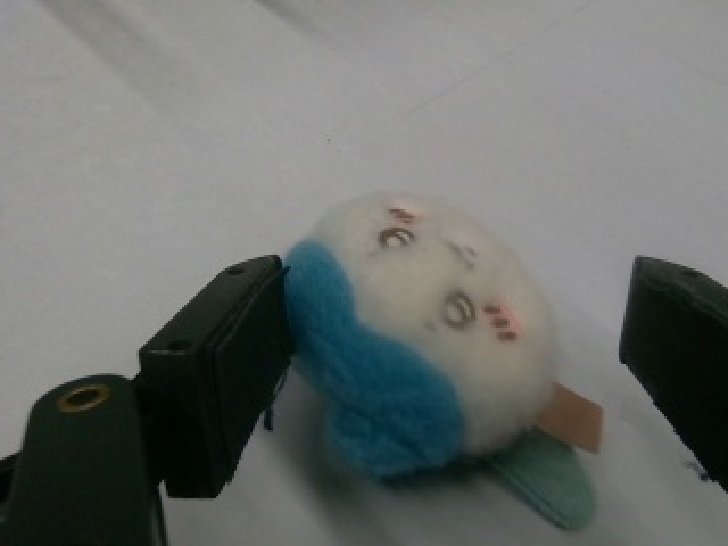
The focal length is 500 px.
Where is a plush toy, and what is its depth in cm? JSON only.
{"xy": [422, 321], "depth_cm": 9.7}
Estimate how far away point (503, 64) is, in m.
0.208
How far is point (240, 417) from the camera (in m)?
0.072
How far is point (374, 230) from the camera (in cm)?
10.8
